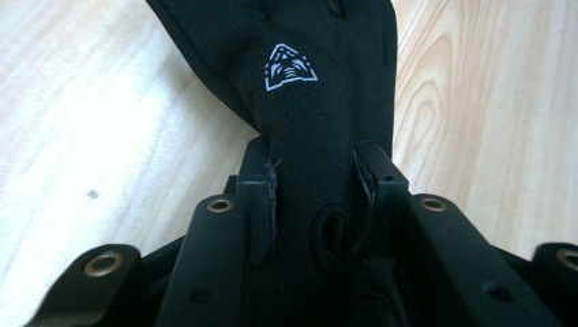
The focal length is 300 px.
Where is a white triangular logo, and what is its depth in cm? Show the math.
Location: (291, 66)
Endpoints: (264, 69), (306, 60)
Apparent span = √((306 − 264)² + (69 − 60)²) = 43 px
Real span ≈ 1.4 cm
Distance from the camera = focal length × real span ÷ apparent span = 300 × 1.4 ÷ 43 = 9.8 cm
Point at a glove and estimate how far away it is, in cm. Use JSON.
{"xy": [307, 102], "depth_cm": 9.1}
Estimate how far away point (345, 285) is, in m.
0.081
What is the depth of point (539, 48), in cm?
19.2
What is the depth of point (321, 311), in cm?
8.0
